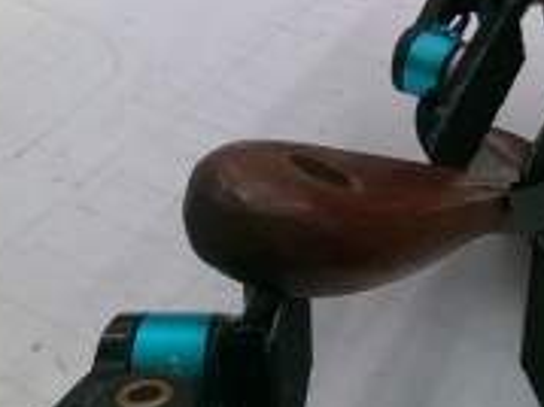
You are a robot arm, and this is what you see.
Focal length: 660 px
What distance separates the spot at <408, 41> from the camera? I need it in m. 0.150
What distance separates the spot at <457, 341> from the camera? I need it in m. 0.192
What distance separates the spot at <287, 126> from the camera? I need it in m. 0.259
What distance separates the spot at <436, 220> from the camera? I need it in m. 0.092
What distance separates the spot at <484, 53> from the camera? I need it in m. 0.139
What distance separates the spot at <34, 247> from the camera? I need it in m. 0.209
